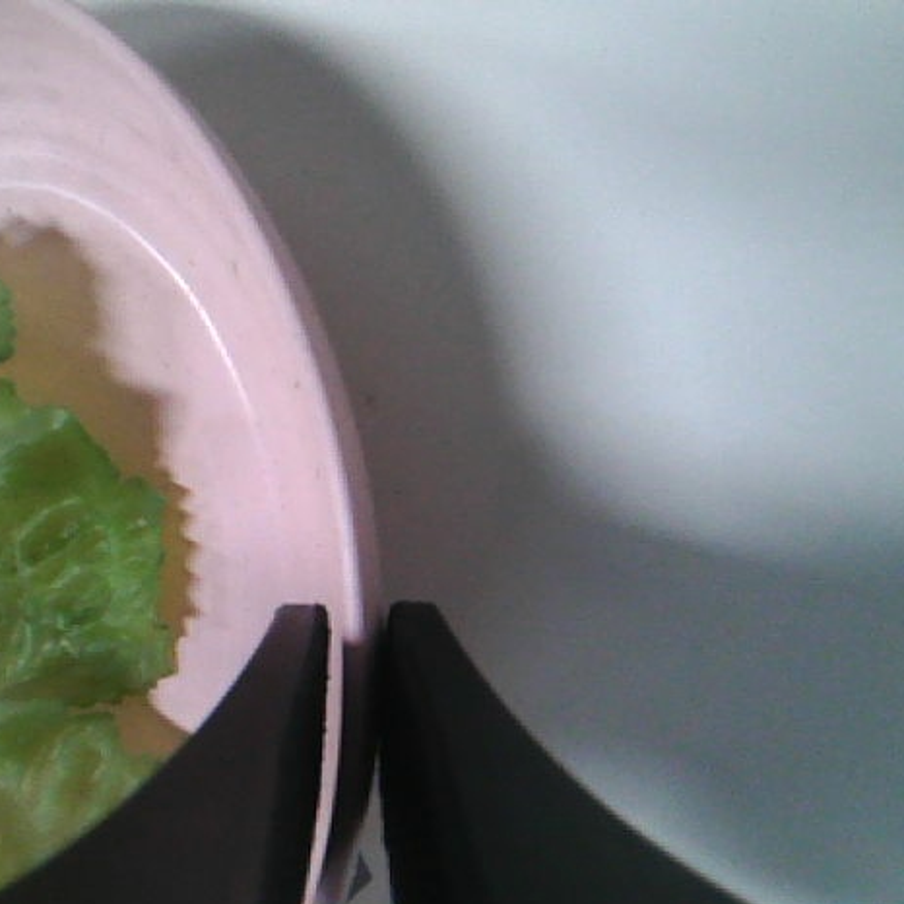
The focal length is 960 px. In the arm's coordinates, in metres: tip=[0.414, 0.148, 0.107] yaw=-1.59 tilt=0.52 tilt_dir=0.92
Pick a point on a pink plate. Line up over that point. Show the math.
Pink plate: pixel (2, 111)
Going straight down, the gripper lands at: (358, 675)
Error right in the image ≈ -0.080 m
Error up in the image ≈ 0.081 m
Image right, in the arm's axes = (cos(yaw), sin(yaw)) = (cos(-1.59), sin(-1.59)) = (-0.019, -1.000)
Image up, in the arm's axes = (-sin(yaw), cos(yaw)) = (1.000, -0.019)
Move = error right · image right + error up · image up = -0.080 · (-0.019, -1.000) + 0.081 · (1.000, -0.019) = (0.083, 0.078) m
Target = tip + move = (0.414, 0.148) + (0.083, 0.078) = (0.497, 0.226) m
Length of the move = √(0.083² + 0.078²) = 0.114 m
Lined up already (within 0.02 m)? 0.114 ≥ 0.02, so no
